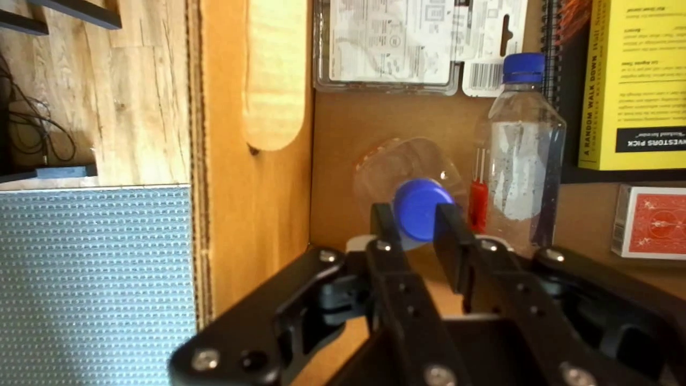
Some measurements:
Query: Measured from the camera, is the handle cutout at (276,75) farther than the point at (180,225)? Answer yes or no.
Result: No
Query: Which object, the point at (16,132) or the point at (421,299), has more distance to the camera?
Result: The point at (16,132)
Query: Guess how far the point at (449,44) is from the lens. A rough figure will do. Spell it out.
Result: Three hundred twenty-eight millimetres
Query: For my depth test, please say which of the point at (233,94) and the point at (564,205) is the farther object.
Result: The point at (564,205)
Query: Estimate the distance between the camera and the point at (46,191). A rough figure will do. Spell it out.
Result: One thousand two hundred seventy-six millimetres
